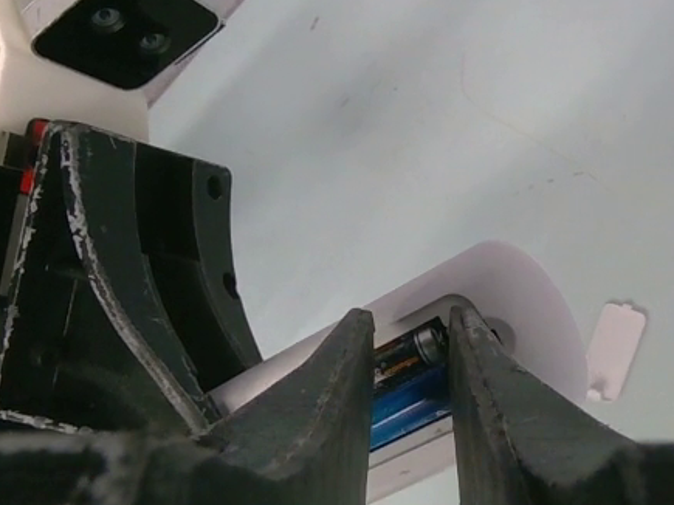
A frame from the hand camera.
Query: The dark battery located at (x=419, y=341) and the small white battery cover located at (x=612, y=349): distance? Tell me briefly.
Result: Just about 304mm.
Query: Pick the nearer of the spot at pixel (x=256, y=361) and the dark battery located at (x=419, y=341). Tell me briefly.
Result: That would be the dark battery located at (x=419, y=341).
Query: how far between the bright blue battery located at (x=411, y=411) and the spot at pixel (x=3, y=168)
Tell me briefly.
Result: About 124mm, straight-line.
